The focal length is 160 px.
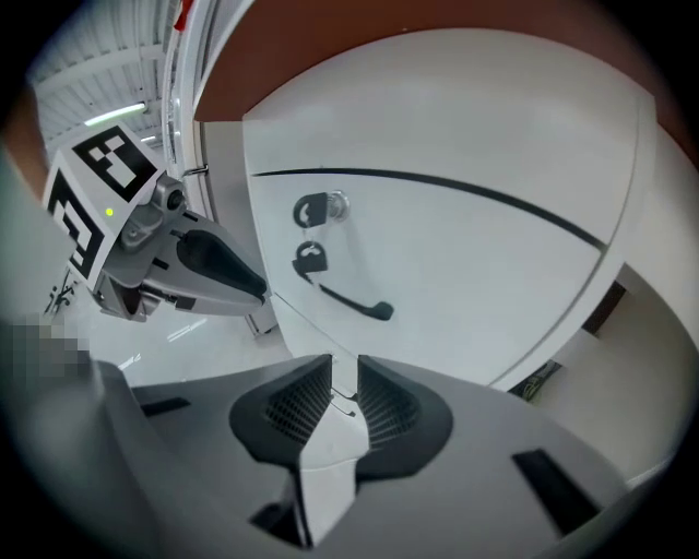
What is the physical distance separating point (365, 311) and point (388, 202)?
83 millimetres

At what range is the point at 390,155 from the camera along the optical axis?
71 millimetres

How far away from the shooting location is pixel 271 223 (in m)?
0.184

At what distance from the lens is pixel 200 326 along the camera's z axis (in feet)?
2.016

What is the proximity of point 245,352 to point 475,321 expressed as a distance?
73.2 cm

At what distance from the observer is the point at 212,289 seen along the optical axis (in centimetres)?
11.0

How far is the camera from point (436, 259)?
0.085m

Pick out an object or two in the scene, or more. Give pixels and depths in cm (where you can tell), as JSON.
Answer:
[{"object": "key", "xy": [317, 207]}, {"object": "black handle", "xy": [350, 300], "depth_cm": 14.1}]

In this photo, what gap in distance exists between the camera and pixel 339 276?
0.466 feet

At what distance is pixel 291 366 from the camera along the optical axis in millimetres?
82

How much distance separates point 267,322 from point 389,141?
712 millimetres

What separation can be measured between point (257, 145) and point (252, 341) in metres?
0.686

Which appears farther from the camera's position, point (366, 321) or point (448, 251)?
point (366, 321)

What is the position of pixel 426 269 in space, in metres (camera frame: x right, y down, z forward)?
(0.046, -0.004, 0.091)

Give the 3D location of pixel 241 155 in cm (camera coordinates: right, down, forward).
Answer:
(-28.6, -32.6, 34.0)

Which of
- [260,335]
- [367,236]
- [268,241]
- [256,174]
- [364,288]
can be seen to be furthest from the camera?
[260,335]

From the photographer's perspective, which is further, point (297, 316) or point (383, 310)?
point (297, 316)

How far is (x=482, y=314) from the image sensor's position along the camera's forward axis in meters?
0.076
